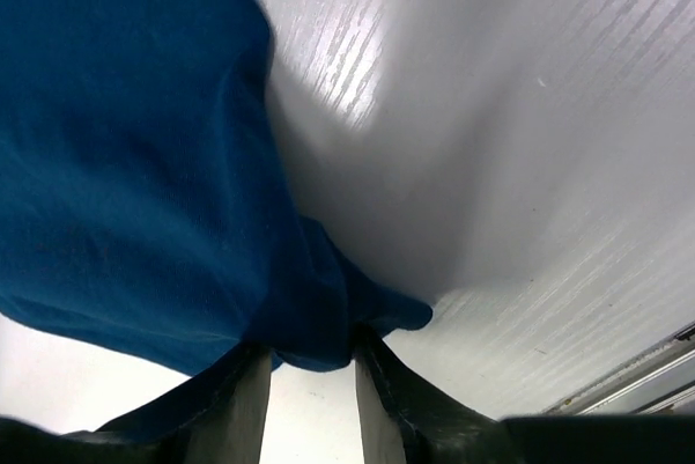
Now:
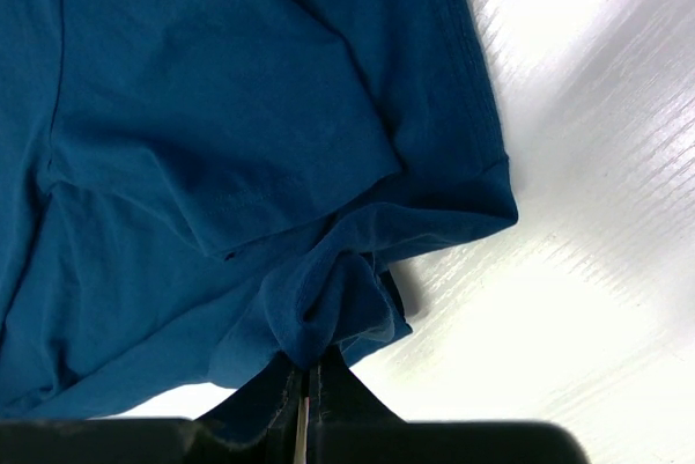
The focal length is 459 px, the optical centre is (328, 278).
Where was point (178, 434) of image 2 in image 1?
on the gripper
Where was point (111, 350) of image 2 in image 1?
out of view
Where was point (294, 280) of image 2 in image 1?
moved
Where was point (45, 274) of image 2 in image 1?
out of view
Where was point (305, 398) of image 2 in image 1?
on the gripper
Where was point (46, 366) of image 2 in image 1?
out of view
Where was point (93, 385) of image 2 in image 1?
out of view
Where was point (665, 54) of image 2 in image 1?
out of view
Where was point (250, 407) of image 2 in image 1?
on the gripper
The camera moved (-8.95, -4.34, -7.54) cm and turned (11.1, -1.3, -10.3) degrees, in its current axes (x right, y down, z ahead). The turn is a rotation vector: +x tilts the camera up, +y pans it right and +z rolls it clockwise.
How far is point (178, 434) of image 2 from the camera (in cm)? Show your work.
Match in image 1: it moves with the camera, so can't triangulate
Depth by eye ≈ 3.3 cm
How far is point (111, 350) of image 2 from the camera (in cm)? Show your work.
Match in image 1: out of view, so can't triangulate
Depth by eye ≈ 33.2 cm
